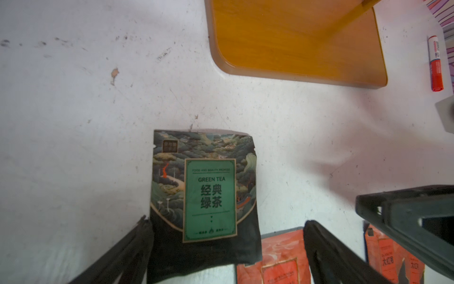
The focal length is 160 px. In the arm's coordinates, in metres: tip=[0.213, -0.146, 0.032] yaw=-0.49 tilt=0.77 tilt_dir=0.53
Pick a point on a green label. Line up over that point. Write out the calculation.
Green label: at (208, 199)
Where the gripper would land: (216, 221)
Error right in the picture ≈ -0.007 m
Error up in the picture ≈ 0.015 m
Picture right, in the arm's axes = (cos(yaw), sin(yaw)) = (cos(-0.49), sin(-0.49)) = (0.882, -0.471)
Picture up, in the arm's axes = (-sin(yaw), cos(yaw)) = (0.471, 0.882)
Move = error right × picture right + error up × picture up = -0.007 × (0.882, -0.471) + 0.015 × (0.471, 0.882) = (0.001, 0.017) m
Target = tip + move = (0.213, -0.146) + (0.001, 0.017) = (0.214, -0.129) m
Length of the move = √(0.001² + 0.017²) = 0.017 m
Lined up before the move (within 0.02 m)? 0.017 < 0.02, so yes
